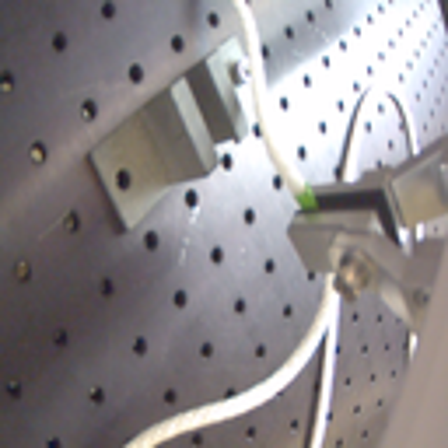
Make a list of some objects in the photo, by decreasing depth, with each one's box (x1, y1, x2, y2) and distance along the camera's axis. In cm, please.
1. white cable: [308, 88, 420, 448], 23.6 cm
2. metal bracket: [91, 80, 217, 231], 14.5 cm
3. metal bracket: [186, 38, 248, 144], 13.9 cm

